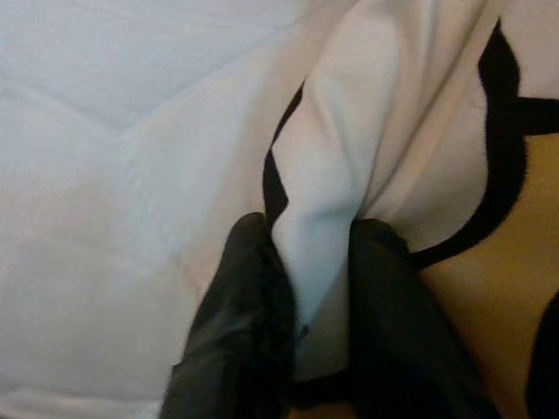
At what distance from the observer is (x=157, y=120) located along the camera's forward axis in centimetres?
10.2

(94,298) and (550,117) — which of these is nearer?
(550,117)

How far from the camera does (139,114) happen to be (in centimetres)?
10.2

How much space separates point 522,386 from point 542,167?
1.66 inches

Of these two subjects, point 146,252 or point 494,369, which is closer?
point 494,369

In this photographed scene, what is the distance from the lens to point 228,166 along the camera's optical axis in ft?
0.332

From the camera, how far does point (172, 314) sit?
102 mm

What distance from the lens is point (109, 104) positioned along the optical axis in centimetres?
10.2

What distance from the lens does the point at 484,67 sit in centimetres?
8.1

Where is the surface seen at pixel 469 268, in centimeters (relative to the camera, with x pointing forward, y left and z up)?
(7.9, -4.1, -1.2)

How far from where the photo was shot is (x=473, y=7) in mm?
77

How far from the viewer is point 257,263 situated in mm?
69

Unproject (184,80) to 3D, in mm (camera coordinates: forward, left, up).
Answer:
(104, 27, 36)

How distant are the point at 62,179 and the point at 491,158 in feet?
0.350

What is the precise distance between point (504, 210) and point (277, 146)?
0.164ft

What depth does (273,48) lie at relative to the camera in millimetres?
105

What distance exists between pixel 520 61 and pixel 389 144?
0.031 meters

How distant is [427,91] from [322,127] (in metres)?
0.025

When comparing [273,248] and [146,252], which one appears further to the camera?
[146,252]

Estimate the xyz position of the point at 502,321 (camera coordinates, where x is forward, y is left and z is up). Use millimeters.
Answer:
(74, -44, -22)

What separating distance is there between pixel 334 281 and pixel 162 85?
0.071 metres
